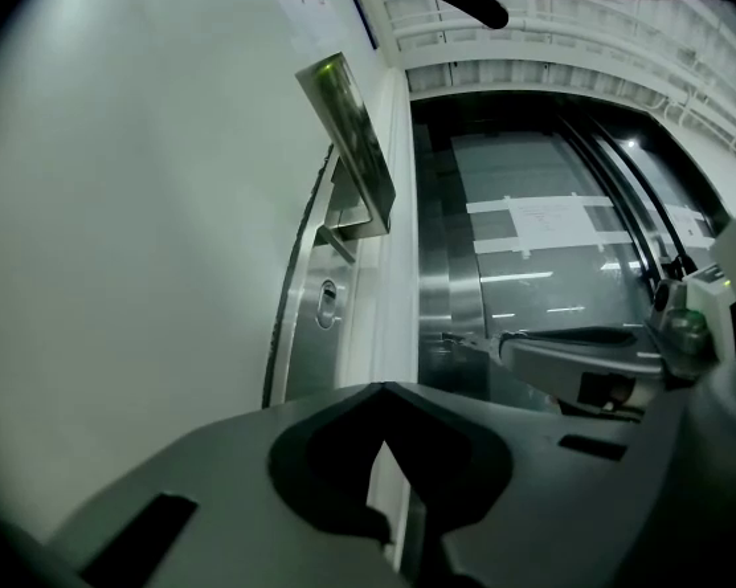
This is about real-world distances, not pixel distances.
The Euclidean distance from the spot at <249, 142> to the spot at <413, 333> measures 27.3 centimeters.
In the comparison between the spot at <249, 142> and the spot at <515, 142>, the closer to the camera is the spot at <249, 142>.
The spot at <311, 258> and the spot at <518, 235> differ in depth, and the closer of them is the spot at <311, 258>.
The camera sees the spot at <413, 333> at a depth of 27.6 centimeters.
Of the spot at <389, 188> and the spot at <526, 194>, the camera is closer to the spot at <389, 188>.
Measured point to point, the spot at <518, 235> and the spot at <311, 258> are 75.9 centimeters apart.
